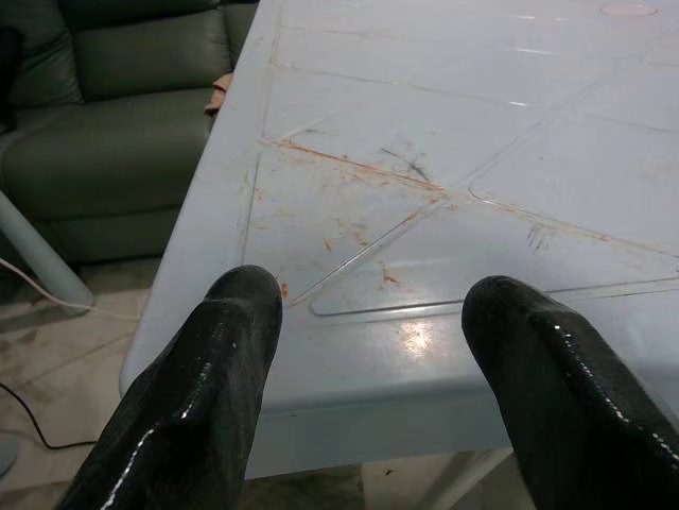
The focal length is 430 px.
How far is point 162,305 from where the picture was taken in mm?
164

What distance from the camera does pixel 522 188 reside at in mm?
208

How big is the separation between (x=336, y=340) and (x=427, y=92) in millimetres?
225

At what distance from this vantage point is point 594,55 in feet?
1.118

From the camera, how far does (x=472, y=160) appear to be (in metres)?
0.230

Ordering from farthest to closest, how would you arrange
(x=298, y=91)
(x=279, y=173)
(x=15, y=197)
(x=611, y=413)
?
(x=15, y=197) → (x=298, y=91) → (x=279, y=173) → (x=611, y=413)

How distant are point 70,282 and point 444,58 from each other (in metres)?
1.096

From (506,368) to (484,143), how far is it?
0.610 ft

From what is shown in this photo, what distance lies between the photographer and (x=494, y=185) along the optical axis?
211 millimetres

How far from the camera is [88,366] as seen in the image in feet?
3.265

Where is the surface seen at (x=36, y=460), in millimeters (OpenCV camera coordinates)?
(-611, 414, 845)

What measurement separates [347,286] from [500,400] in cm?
8.6

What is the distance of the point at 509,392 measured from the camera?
84 millimetres

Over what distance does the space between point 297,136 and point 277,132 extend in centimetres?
1.7

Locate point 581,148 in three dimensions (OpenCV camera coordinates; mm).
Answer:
(132, -58, 231)

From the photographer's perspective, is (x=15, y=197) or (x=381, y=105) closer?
(x=381, y=105)

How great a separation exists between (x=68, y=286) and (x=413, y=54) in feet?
3.508

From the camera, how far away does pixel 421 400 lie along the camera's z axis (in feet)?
0.443

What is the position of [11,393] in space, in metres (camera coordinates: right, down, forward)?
(-0.690, 0.292, 0.881)

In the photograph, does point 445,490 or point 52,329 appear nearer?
point 445,490

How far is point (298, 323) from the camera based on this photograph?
0.155 metres

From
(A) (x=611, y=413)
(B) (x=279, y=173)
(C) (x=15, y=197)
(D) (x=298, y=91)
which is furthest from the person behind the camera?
(C) (x=15, y=197)
